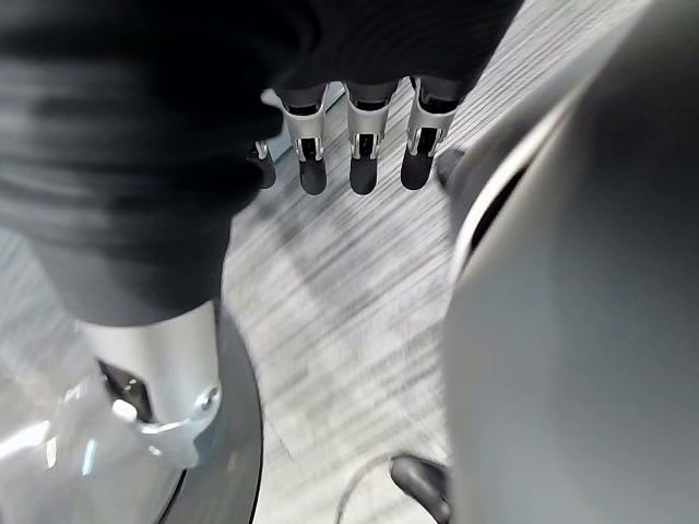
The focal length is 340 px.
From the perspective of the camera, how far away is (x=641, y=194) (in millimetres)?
98

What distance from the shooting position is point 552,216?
12.0 cm

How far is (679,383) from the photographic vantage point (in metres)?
0.079

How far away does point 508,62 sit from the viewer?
49.0 centimetres

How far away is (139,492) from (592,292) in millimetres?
178

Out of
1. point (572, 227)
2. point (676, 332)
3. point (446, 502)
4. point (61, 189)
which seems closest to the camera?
point (61, 189)

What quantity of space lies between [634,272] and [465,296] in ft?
0.207

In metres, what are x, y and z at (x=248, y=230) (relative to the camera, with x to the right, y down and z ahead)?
(-0.155, -0.087, 0.631)

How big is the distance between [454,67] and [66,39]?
71mm

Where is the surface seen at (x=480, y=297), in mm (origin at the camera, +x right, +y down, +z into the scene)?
(60, 8, 141)

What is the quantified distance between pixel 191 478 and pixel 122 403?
65 millimetres

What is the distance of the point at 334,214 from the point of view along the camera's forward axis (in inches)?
22.74

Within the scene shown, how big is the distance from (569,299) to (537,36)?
21.48 inches

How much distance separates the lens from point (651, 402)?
83 mm

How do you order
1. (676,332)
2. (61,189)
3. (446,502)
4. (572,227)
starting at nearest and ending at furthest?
(61,189) → (676,332) → (572,227) → (446,502)

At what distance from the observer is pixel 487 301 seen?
5.38 inches

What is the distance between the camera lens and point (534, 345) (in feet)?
0.373

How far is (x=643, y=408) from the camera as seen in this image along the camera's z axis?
0.277 feet

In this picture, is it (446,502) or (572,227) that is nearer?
(572,227)

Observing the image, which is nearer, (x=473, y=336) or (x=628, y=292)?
(x=628, y=292)

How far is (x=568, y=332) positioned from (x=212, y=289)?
0.102 meters

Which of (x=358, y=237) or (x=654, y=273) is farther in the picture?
(x=358, y=237)

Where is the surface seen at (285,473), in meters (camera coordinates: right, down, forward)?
(-0.087, 0.358, 0.634)
